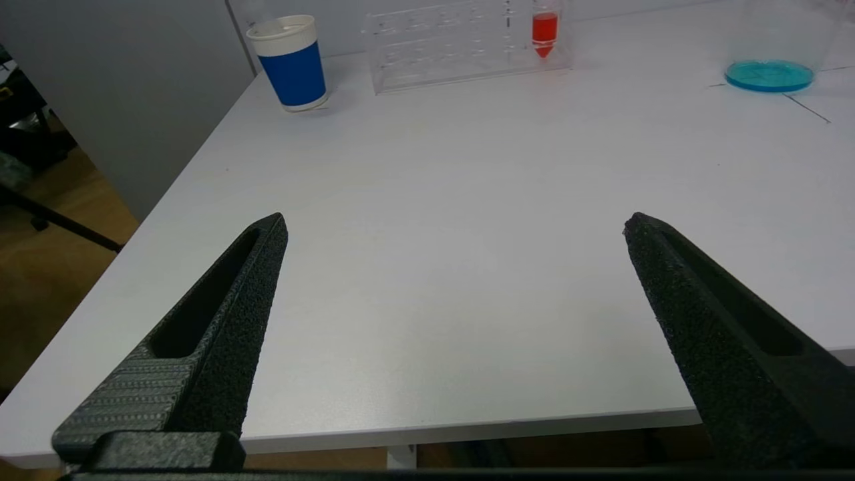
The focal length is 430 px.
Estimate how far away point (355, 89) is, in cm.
56.3
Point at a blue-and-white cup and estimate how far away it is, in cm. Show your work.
Position in the image: (283, 37)
Endpoints: (265, 69), (320, 59)
Span in the image = sqrt((320 - 265)**2 + (69 - 59)**2) = 56 px
Real span ~ 6.4 cm
Depth = focal length * real span / span in the image = 430 * 6.4 / 56 = 49.1 cm
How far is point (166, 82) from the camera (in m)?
0.757
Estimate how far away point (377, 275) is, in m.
0.298
